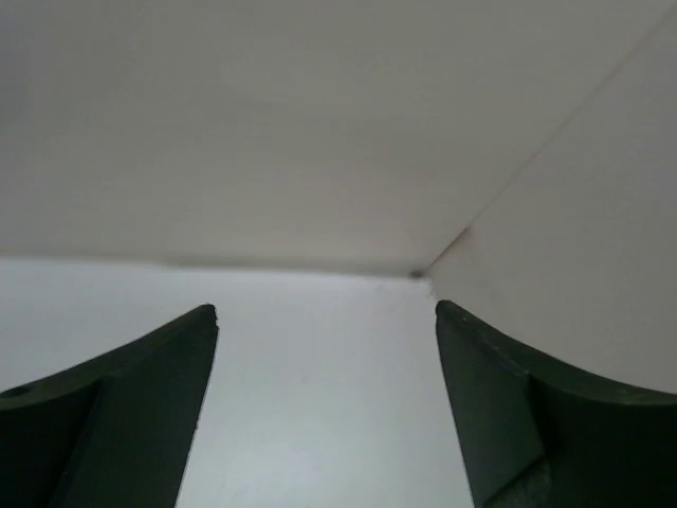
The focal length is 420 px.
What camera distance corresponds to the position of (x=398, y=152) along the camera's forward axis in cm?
52.8

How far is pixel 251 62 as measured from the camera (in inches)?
15.10

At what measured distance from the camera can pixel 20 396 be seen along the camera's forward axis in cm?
7.2

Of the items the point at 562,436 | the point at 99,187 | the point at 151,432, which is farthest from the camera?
the point at 99,187

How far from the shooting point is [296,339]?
0.58 m

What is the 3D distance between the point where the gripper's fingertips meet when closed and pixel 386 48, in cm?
33.4

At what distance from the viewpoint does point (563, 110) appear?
0.51 m

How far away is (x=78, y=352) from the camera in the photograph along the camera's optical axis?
1.557 feet

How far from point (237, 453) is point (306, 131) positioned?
0.38 metres

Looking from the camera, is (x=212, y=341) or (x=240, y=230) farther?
(x=240, y=230)

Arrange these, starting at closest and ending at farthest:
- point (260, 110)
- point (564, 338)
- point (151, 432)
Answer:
point (151, 432) → point (260, 110) → point (564, 338)

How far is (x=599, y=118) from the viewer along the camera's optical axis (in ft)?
1.58

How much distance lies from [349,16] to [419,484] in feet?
1.77

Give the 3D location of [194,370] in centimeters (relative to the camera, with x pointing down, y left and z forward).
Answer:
(3.5, 4.5, 12.7)

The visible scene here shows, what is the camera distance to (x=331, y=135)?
0.48m

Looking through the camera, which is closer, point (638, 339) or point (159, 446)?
point (159, 446)

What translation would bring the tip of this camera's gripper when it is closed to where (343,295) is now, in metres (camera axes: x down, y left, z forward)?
(0.041, -0.009, 0.503)

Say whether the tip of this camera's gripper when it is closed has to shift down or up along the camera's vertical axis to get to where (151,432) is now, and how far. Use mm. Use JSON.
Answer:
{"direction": "down", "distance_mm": 22}

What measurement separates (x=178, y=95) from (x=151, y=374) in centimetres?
36.7

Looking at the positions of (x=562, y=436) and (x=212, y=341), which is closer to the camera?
(x=562, y=436)

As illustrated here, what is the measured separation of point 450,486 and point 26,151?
0.63 metres

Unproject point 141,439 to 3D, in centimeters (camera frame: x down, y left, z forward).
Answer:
(4.1, 4.5, 9.4)

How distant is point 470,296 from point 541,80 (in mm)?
335

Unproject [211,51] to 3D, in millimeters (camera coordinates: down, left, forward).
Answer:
(-182, 114, 366)

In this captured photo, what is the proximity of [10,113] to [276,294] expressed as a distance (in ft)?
1.19

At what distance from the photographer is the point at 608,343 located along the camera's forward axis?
0.47m

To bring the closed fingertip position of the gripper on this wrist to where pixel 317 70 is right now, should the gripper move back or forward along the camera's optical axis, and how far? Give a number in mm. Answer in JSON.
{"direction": "forward", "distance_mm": 254}
